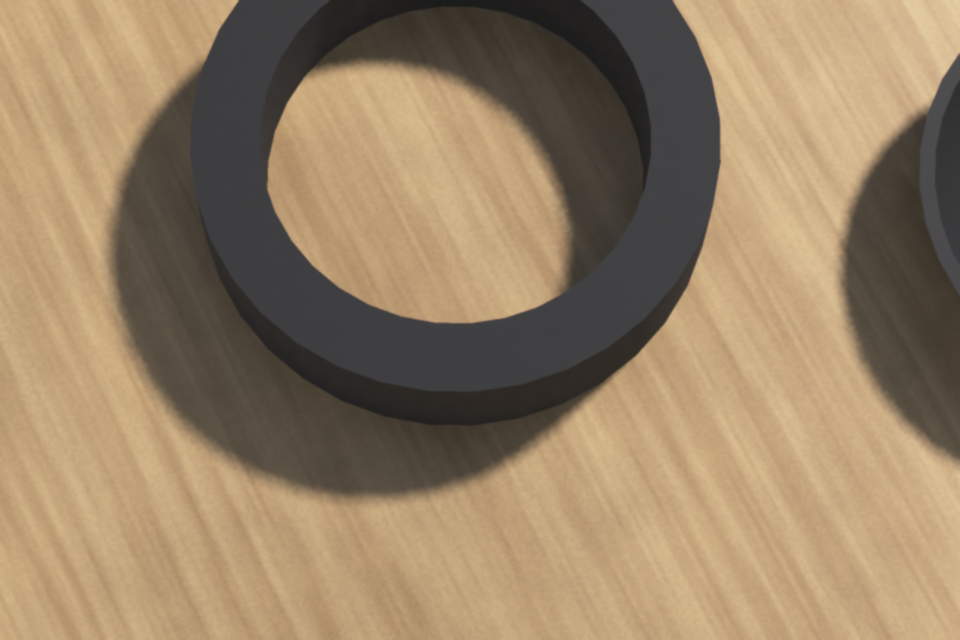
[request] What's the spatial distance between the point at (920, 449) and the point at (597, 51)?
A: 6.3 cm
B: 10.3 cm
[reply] B
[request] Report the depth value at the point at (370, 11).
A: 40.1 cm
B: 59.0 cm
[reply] B
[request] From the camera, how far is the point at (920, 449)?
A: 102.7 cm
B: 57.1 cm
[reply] B
